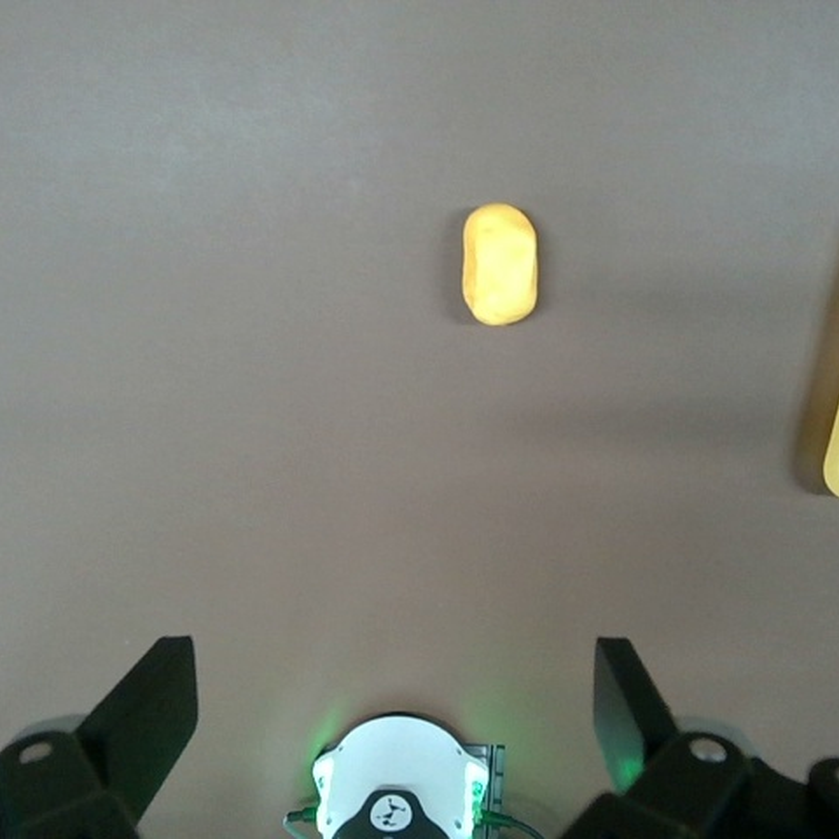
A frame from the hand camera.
[INFO] object length the pale yellow potato: 90 mm
[INFO] the pale yellow potato est. width: 56 mm
